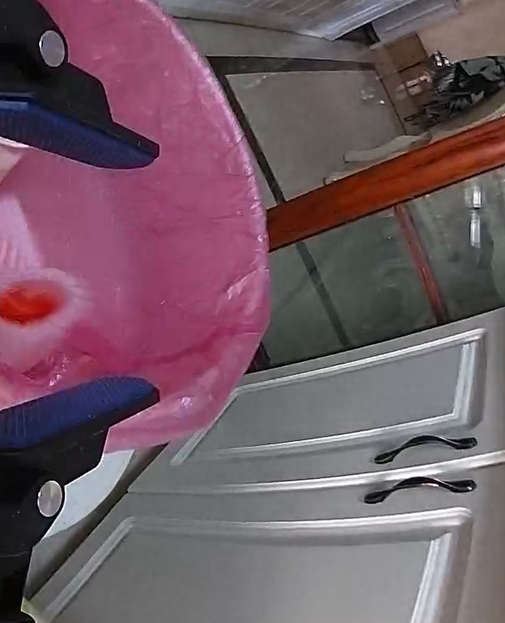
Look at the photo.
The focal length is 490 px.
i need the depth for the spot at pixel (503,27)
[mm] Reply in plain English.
Its depth is about 3899 mm.
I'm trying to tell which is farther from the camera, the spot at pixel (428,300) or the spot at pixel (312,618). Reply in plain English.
The more distant is the spot at pixel (428,300).
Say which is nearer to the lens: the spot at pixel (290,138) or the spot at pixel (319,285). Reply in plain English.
Looks like the spot at pixel (319,285).
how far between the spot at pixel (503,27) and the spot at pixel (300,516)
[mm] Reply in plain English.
I'd say 5168 mm.
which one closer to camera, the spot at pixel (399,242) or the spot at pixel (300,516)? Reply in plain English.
The spot at pixel (300,516) is nearer the lens.
